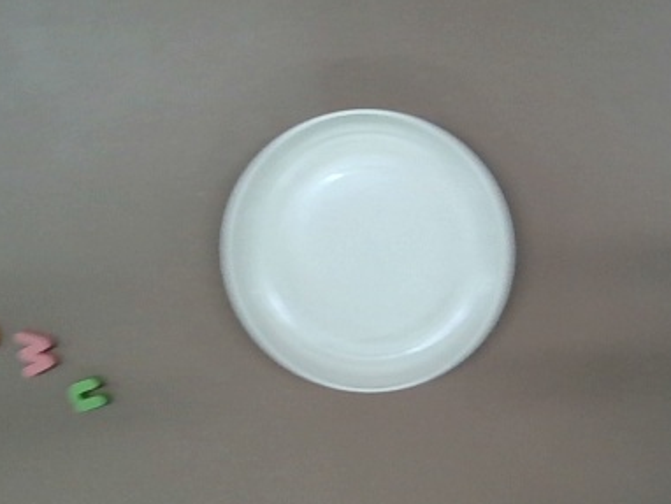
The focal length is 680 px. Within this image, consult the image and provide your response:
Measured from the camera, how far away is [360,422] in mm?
522

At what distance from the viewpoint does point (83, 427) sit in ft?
1.812

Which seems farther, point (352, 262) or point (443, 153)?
point (352, 262)

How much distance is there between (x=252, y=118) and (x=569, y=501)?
1.244 feet

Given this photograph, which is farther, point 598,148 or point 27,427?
point 27,427

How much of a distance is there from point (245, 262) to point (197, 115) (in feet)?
0.355

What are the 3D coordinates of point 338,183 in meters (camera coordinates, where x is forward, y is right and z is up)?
(0.486, 0.003, 0.048)

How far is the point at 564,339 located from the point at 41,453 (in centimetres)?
42.1

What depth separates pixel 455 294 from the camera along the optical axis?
48.7 centimetres

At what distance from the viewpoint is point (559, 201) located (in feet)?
1.555

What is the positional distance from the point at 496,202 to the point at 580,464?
0.724 feet

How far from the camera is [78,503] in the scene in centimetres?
56.6

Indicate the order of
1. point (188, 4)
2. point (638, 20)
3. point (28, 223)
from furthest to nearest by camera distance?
1. point (28, 223)
2. point (188, 4)
3. point (638, 20)

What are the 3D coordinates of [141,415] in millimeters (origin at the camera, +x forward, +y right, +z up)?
(544, -150, -128)

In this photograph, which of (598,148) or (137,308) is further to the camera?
(137,308)

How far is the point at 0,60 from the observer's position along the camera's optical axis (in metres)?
0.510

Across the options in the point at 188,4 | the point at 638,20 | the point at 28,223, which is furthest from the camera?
the point at 28,223

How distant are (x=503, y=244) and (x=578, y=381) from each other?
12.7 cm

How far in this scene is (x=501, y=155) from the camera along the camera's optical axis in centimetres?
47.4

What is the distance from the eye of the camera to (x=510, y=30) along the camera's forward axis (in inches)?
18.12

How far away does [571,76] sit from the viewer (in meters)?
0.459

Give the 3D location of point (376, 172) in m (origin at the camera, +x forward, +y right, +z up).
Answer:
(0.481, 0.030, 0.055)

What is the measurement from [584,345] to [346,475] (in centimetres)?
21.1
